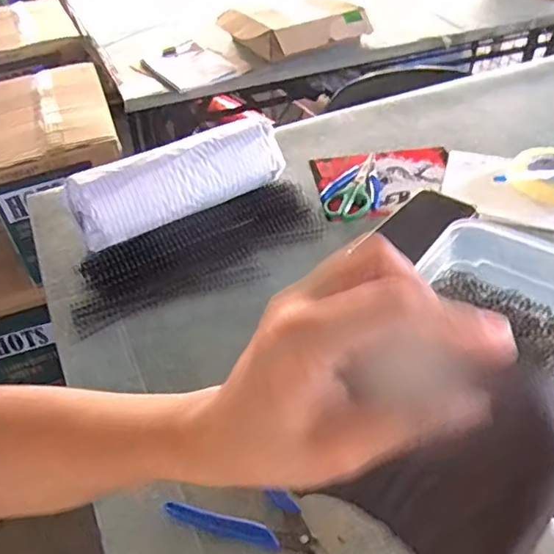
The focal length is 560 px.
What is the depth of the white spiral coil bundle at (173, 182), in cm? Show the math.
Edge pixels: (75, 219), (277, 139)
Real size ≈ 26.4 cm
Size in pixels = √((277 − 75)² + (219 − 139)²) = 217 px
Depth = focal length × real size / size in pixels = 560 × 26.4 / 217 = 68.1 cm
